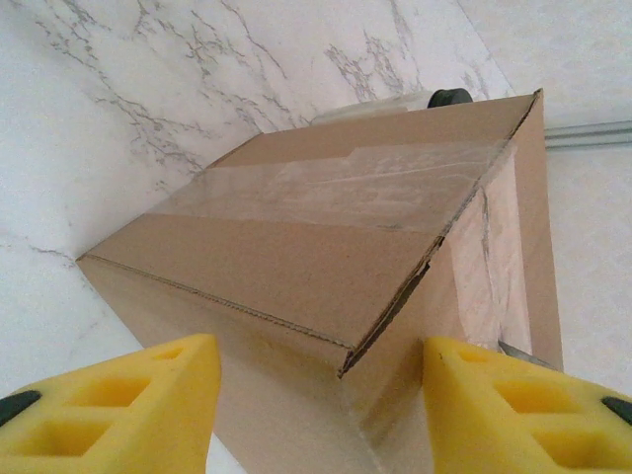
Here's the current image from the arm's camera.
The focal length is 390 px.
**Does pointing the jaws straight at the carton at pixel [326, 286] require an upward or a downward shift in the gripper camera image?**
Up

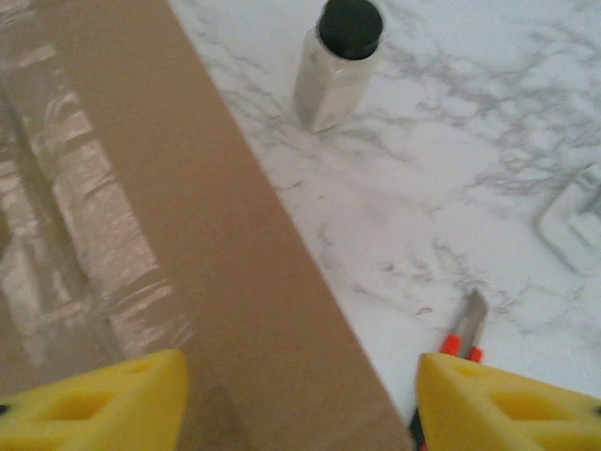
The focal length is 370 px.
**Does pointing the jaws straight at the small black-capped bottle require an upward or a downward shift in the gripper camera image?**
Up

